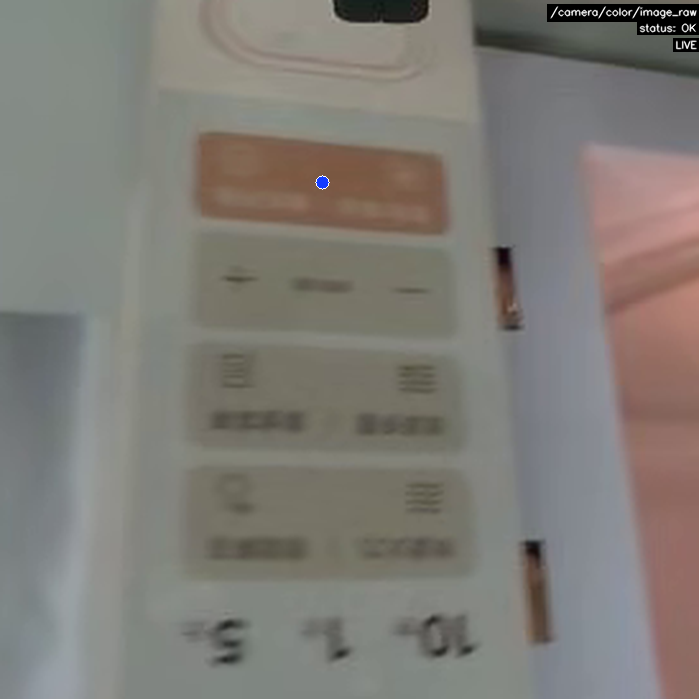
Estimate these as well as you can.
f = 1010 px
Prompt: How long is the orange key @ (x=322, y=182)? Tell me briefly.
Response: Along its longest axis, the orange key @ (x=322, y=182) measures 58 mm.

